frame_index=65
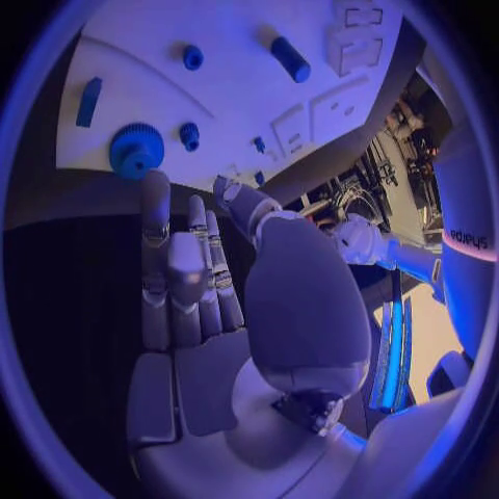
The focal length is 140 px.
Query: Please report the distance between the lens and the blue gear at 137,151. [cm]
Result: 9.7 centimeters.
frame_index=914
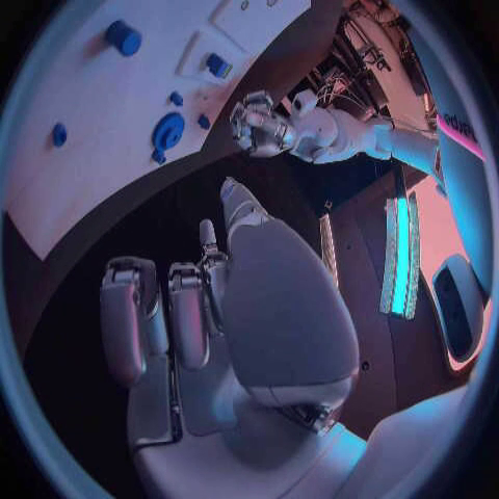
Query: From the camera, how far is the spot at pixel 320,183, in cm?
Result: 232.6 centimeters.
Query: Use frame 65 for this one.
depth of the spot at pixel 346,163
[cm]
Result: 45.1 centimeters.
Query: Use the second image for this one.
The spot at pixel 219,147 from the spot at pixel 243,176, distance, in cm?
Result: 97.6 centimeters.
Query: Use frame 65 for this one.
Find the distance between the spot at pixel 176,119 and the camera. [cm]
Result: 10.9 centimeters.
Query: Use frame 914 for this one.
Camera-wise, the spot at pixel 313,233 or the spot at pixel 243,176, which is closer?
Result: The spot at pixel 243,176.
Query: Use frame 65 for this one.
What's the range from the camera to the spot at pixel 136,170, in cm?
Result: 11.3 centimeters.
